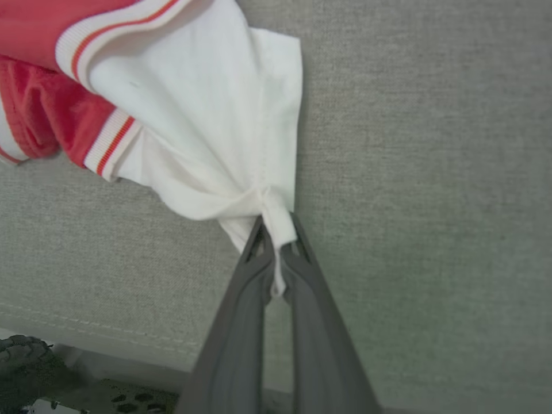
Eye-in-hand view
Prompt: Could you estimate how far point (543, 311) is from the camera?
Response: 11.3 cm

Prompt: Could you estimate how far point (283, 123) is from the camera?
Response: 12.0 cm

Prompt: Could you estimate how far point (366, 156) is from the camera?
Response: 12.3 cm

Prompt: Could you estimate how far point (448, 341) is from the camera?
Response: 11.9 cm

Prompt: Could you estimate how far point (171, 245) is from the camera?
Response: 14.4 cm

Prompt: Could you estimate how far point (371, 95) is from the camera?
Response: 12.1 cm

